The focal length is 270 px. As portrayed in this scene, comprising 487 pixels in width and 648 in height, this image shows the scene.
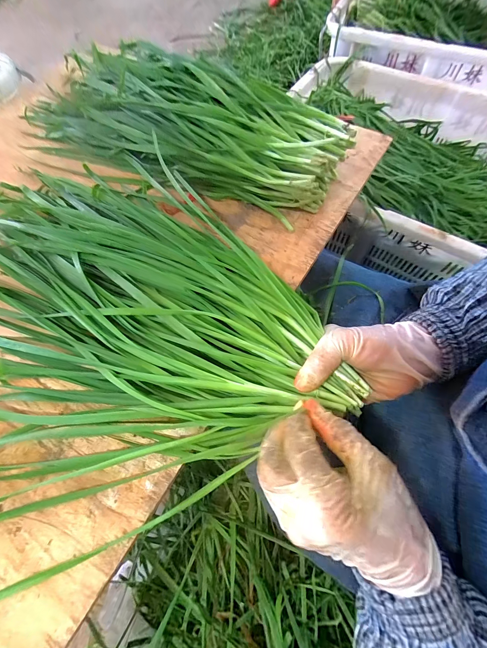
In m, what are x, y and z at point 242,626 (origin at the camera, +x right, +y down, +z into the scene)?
(-0.001, 0.374, 0.332)

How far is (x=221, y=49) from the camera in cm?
147.7

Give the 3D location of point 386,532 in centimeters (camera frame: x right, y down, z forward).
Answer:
(7.8, 11.3, 14.6)

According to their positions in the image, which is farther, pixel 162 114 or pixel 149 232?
pixel 162 114

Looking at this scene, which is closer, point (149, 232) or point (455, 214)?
point (149, 232)

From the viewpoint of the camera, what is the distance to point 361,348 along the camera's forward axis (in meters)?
0.21

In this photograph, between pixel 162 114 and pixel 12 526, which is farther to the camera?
pixel 162 114

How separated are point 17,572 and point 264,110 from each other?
0.49 metres

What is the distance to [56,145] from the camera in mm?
415

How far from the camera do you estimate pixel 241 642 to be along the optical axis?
1.061 feet

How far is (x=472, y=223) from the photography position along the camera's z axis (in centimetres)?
61.0

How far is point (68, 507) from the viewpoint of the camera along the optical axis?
0.745 feet

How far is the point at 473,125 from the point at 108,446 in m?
1.03

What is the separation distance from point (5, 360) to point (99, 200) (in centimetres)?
21.0

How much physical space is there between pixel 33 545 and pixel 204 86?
0.49 meters

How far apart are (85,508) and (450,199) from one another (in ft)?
2.77

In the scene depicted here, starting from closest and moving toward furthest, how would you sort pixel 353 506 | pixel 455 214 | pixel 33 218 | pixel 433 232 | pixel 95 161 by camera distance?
1. pixel 353 506
2. pixel 33 218
3. pixel 95 161
4. pixel 433 232
5. pixel 455 214

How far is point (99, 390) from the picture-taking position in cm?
25.9

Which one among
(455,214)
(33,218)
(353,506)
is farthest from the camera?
(455,214)

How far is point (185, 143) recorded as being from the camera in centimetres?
33.0

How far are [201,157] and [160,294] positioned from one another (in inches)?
7.15

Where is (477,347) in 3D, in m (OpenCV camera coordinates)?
(0.187, 0.019, 0.215)

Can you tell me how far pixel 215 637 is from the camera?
32.6 cm
